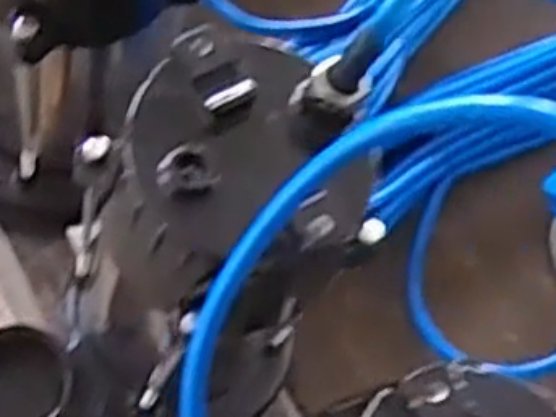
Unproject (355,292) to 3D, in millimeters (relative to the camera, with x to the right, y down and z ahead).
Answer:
(41, 45, 571)

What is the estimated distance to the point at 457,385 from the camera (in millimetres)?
307

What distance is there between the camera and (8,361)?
484mm

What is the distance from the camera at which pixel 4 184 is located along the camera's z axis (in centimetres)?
52.0

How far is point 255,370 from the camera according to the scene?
50.6 cm

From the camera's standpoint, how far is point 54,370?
0.493 metres

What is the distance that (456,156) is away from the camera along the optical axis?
0.585 m

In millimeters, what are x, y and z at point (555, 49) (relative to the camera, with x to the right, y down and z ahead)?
(157, -94, 605)

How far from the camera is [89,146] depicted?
361mm

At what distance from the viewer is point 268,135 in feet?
1.103

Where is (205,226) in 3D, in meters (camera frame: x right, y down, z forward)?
(-0.024, 0.006, 0.326)

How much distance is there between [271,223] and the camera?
30.5 centimetres
